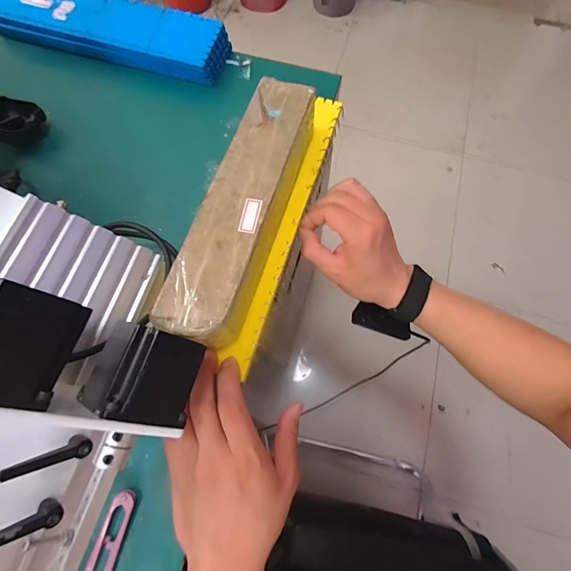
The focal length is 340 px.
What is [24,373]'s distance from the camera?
0.575 ft

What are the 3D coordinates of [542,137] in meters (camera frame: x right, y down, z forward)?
(0.929, -0.534, 1.110)

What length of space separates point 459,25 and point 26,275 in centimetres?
180.2

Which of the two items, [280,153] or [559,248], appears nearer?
[280,153]

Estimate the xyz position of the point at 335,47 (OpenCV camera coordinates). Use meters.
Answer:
(0.236, -1.110, 1.469)

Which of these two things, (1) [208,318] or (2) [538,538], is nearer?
(1) [208,318]

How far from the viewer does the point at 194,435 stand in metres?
0.288

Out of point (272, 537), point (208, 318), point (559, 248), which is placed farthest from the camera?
point (559, 248)

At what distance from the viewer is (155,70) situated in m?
0.474

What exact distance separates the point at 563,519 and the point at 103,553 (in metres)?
1.020

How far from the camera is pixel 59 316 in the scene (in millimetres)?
187

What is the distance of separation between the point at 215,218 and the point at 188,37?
0.324 m

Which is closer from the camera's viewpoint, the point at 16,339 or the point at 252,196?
the point at 16,339

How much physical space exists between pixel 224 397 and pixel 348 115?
143.1cm

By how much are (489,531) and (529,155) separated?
117.1 centimetres

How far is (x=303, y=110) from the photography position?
0.330 metres

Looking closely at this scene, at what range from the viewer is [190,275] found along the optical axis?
282 millimetres

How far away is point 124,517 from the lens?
32.0 cm

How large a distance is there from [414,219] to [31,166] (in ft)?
4.535

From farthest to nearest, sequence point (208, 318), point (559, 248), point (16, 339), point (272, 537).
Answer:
point (559, 248) → point (272, 537) → point (208, 318) → point (16, 339)

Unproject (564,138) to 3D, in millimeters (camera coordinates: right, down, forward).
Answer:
(989, -520, 1086)

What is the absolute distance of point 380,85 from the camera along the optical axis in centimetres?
135.3

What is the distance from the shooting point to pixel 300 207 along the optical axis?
0.366 metres
